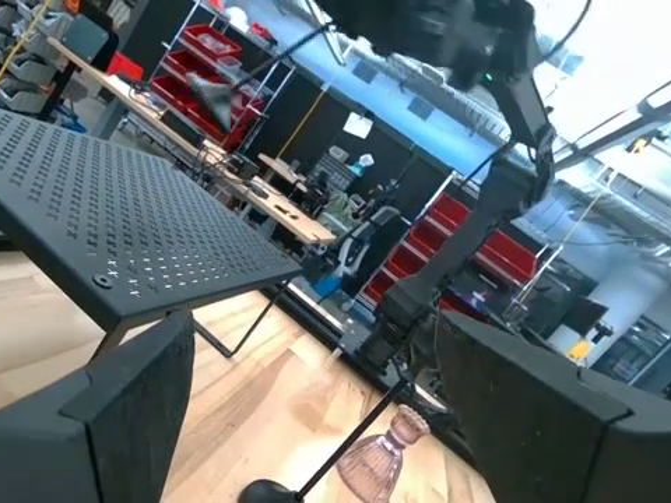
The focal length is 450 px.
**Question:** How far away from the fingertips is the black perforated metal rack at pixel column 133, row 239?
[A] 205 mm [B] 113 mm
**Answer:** A

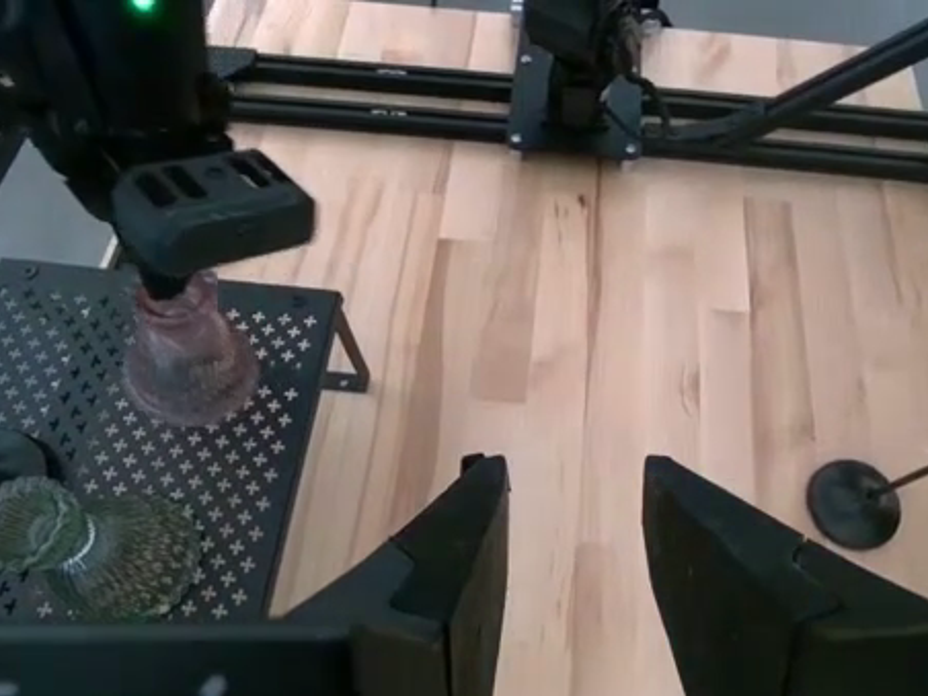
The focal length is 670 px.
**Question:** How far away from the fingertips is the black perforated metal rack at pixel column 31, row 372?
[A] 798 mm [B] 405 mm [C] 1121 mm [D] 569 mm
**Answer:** B

